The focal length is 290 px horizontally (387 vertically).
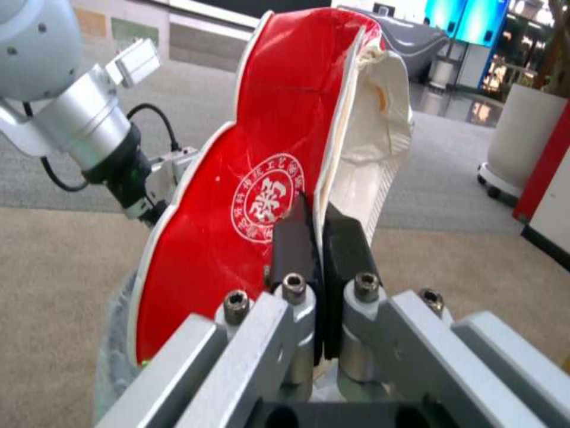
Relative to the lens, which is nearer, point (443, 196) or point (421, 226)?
point (421, 226)

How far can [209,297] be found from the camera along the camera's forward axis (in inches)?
5.03

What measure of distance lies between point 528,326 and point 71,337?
4.030 feet

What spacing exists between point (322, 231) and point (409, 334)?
48mm

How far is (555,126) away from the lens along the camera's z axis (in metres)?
1.456

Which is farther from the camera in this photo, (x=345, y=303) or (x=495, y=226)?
(x=495, y=226)

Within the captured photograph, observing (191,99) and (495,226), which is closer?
(495,226)

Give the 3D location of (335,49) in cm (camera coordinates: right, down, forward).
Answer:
(2.5, -5.9, 13.7)

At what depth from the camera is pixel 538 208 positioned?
1355 mm

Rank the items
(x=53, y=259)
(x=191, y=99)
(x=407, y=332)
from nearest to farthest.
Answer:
(x=407, y=332), (x=53, y=259), (x=191, y=99)

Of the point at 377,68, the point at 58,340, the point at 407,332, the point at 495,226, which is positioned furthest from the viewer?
the point at 495,226

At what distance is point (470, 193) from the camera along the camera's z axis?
1709mm

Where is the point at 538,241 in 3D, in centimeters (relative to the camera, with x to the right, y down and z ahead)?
(118.9, 9.3, 133.5)

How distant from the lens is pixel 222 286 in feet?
0.421

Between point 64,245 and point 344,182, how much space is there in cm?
86.8

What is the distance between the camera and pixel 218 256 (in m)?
0.132

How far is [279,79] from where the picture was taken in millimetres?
150

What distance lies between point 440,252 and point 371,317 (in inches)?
46.62

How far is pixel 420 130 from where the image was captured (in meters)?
2.699

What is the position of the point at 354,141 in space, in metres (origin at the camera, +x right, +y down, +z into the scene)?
(0.037, -0.029, 0.152)

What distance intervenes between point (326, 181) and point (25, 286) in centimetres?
81.4

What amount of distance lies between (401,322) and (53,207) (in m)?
1.072

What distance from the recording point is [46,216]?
0.827 m
